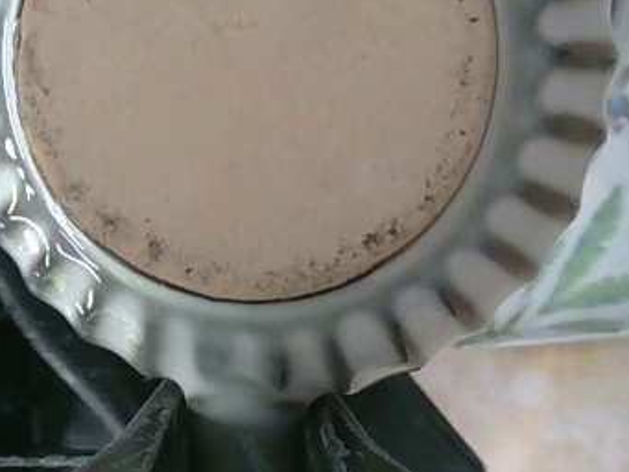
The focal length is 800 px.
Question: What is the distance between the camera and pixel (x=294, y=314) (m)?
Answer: 0.106 m.

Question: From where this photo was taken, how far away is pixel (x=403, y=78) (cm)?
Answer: 10.2 cm.

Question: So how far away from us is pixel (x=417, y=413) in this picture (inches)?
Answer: 8.5 in.

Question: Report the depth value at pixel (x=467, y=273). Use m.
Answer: 0.108 m.

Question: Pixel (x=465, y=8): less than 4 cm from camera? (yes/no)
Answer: No.

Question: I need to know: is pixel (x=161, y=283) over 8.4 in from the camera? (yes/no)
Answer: No.

